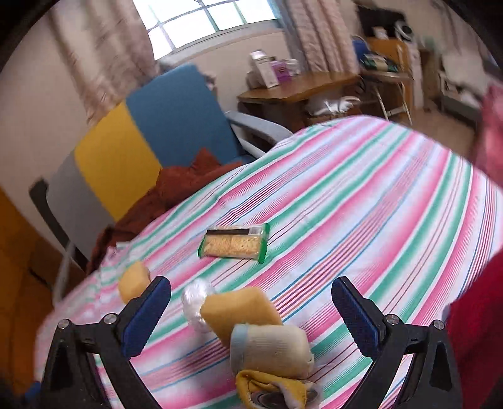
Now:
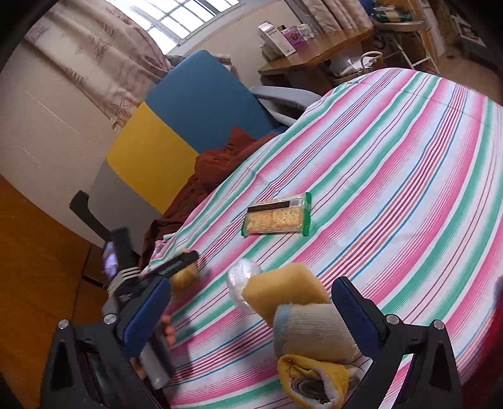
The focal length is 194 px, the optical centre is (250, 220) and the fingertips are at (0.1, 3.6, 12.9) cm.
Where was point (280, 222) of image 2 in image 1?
[238, 247]
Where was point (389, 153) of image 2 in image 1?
[349, 196]
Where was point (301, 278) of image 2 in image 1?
[258, 301]
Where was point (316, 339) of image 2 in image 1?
[273, 357]
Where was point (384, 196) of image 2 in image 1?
[339, 233]
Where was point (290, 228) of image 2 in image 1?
[247, 254]
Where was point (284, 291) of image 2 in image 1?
[241, 312]
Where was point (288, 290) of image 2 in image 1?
[245, 311]
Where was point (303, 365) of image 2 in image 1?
[262, 380]
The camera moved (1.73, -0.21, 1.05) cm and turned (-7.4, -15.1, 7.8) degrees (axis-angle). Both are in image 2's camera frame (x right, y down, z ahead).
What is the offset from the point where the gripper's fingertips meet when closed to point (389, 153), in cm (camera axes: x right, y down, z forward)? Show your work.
Same point in image 1: (349, 196)
Lens distortion: too large to triangulate
Depth by eye ≈ 20.5 cm
Right of the camera ≈ 19.2 cm
Down from the camera ≈ -9.2 cm
Offset = (right, down, depth) − fingertips = (19.2, -9.2, 20.5) − (0.1, 3.6, 12.9) = (19.1, -12.8, 7.6) cm
Is that point where the fingertips would close? no
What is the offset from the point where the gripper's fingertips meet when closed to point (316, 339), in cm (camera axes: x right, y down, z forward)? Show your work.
Same point in image 1: (273, 357)
Lens distortion: too large to triangulate
Depth by eye ≈ 12.4 cm
Right of the camera ≈ 5.1 cm
Down from the camera ≈ 9.3 cm
Offset = (right, down, depth) − fingertips = (5.1, 9.3, 12.4) − (0.1, 3.6, 12.9) = (5.0, 5.7, -0.5) cm
Is that point where the fingertips would close? no
